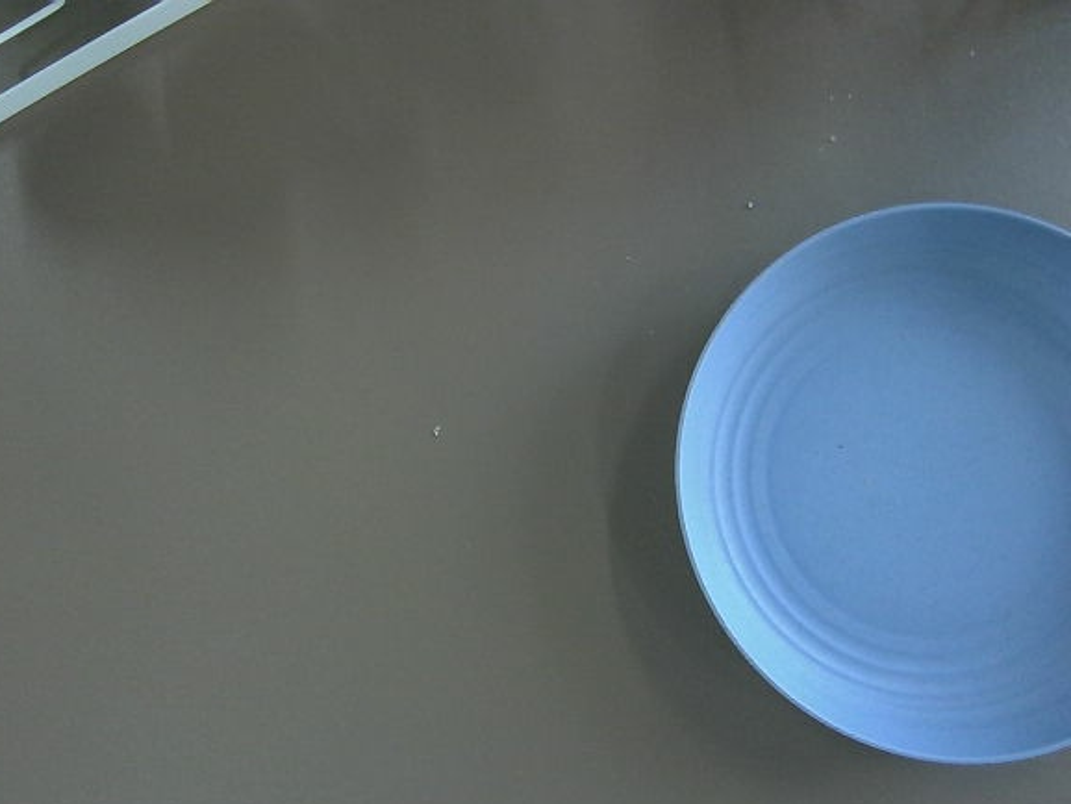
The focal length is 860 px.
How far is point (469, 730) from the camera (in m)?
0.363
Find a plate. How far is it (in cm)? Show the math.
Pixel: (895, 482)
Edges: (872, 213), (872, 745)
Size in pixels = 745 − 213 = 532 px
Real size ≈ 21.5 cm
Distance = focal length × real size / size in pixels = 860 × 21.5 / 532 = 34.8 cm
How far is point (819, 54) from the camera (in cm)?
39.2
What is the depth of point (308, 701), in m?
0.364
